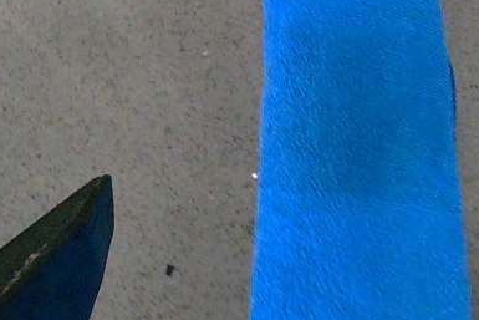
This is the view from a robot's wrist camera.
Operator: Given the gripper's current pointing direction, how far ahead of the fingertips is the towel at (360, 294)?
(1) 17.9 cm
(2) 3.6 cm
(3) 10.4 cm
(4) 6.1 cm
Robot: (4) 6.1 cm
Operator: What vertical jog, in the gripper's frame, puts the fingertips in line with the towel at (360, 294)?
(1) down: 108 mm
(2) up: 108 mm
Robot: (1) down: 108 mm
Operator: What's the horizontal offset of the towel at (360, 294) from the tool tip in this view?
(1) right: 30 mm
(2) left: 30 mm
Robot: (1) right: 30 mm
